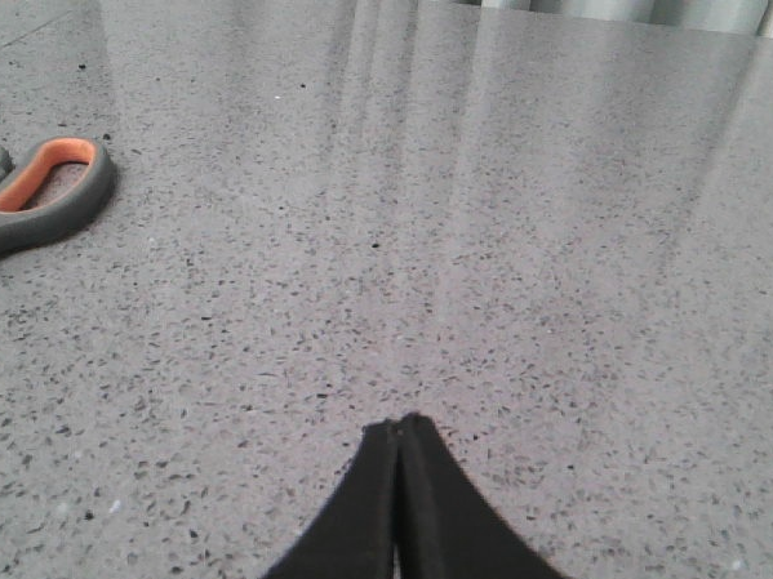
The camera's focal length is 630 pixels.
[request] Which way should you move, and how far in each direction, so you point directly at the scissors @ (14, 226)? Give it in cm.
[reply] 13 cm to the left, 2 cm up
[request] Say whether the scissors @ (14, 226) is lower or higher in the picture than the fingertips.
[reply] higher
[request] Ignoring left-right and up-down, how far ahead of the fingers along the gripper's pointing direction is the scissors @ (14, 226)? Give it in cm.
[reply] 11 cm
